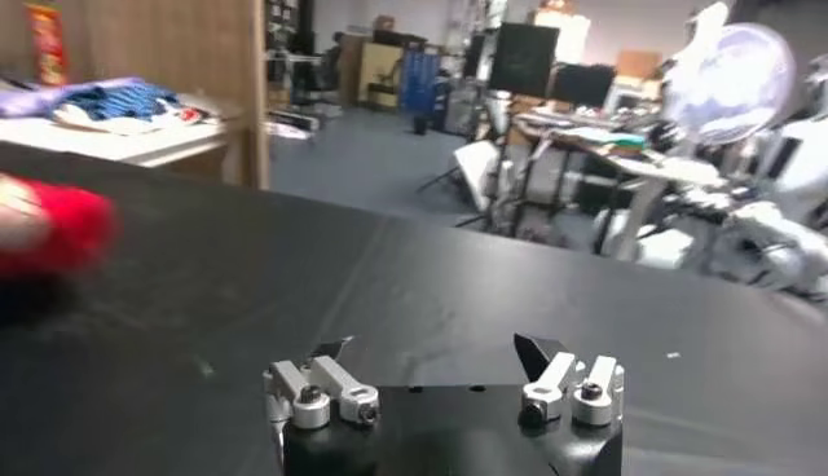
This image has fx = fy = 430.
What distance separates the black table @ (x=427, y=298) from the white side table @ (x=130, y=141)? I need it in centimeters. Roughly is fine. Looks like 76 cm.
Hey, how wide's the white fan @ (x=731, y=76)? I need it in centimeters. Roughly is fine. Roughly 28 cm.
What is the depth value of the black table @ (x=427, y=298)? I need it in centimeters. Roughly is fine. Estimated at 47 cm.
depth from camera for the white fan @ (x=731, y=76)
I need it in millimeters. Roughly 1308 mm.
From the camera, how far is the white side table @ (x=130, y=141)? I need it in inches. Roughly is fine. Maybe 34 in.
